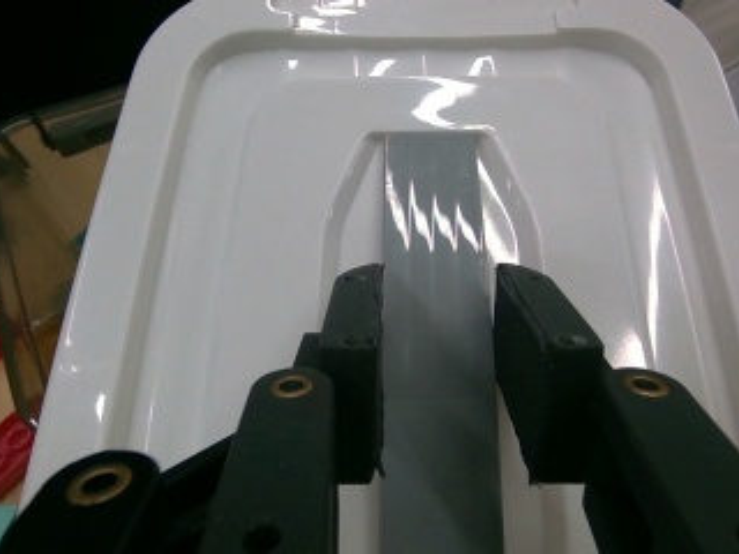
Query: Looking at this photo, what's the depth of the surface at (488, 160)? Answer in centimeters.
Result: 14.0 cm.
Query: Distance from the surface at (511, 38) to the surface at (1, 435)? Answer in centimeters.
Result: 33.6 cm.
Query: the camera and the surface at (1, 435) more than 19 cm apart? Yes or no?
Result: Yes.
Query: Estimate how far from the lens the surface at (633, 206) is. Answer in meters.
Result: 0.131 m.
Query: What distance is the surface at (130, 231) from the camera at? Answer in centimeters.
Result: 11.9 cm.
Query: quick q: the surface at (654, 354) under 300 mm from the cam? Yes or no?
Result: Yes.
